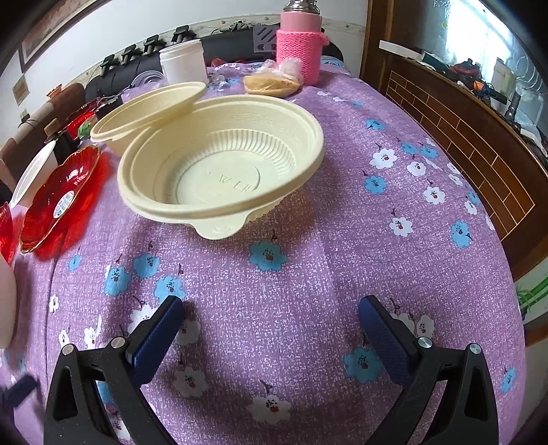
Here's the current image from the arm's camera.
> Which of these two is further from the camera: the spot at (376,342), the spot at (364,208)?
The spot at (364,208)
> Quick one: depth of the cream bowl seen at (219,171)?
0.174m
> Checking: how far is the round table seen at (308,274) from my camera right now?
0.126m
> Does the spot at (200,168) lie beyond 0.09m of the camera? Return a boolean.
True
> depth of the spot at (356,140)
0.191m
> Need depth of the spot at (422,342) from the camera.
0.061m
> What is the direct line distance between the round table seen at (308,274) and the cream bowl seen at (219,171)?
0.115m
> camera to the spot at (200,118) distance pls
0.168m
